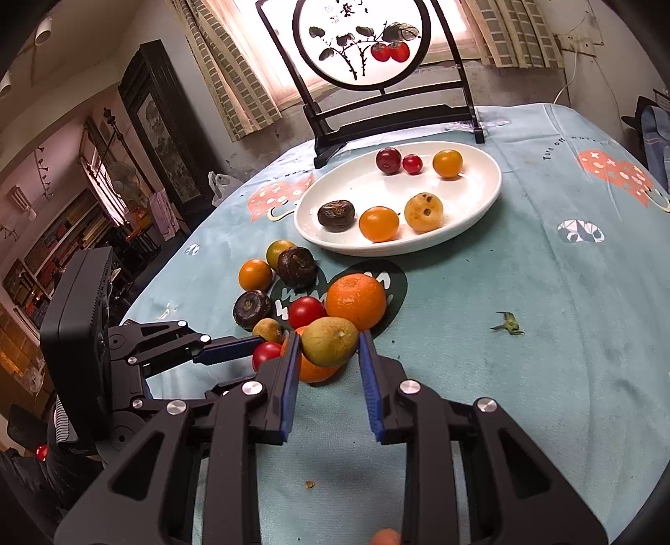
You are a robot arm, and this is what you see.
the spot at pixel 125,375 camera distance: 11.2 cm
estimated depth of the plate at 481,209: 18.5 cm
distance from camera to the tan fruit at 330,341: 11.4 cm
Euclidean distance the green leaf scrap at 508,324 to the tan fruit at 330,341: 12.3 cm
lens-to-green leaf scrap at 508,324 distance: 14.2 cm
the spot at pixel 282,368 range from camera: 8.9 cm
more remote of the spot at pixel 277,391 and the spot at pixel 243,102: The spot at pixel 243,102
farther item, the spot at pixel 148,89 vs the spot at pixel 289,315: The spot at pixel 148,89
